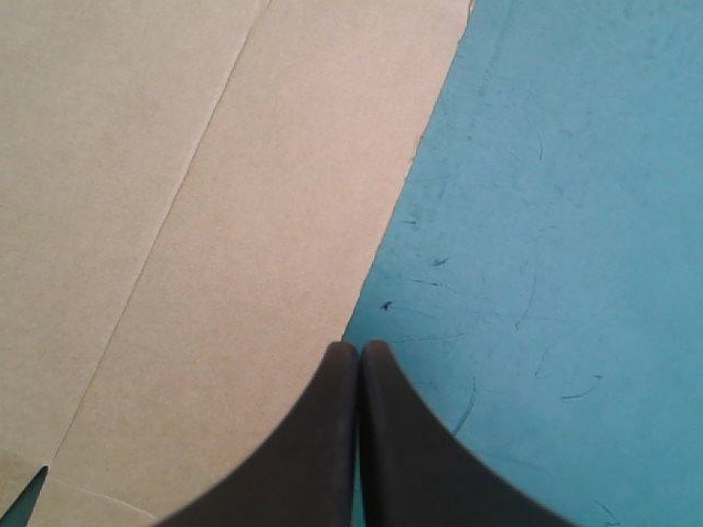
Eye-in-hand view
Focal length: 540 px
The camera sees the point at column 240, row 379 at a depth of 248mm.
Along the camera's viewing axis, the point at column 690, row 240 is 261mm out.
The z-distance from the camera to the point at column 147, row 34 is 260mm.
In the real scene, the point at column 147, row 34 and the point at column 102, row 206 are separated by 86mm, point to point.
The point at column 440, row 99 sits 263mm from the camera.
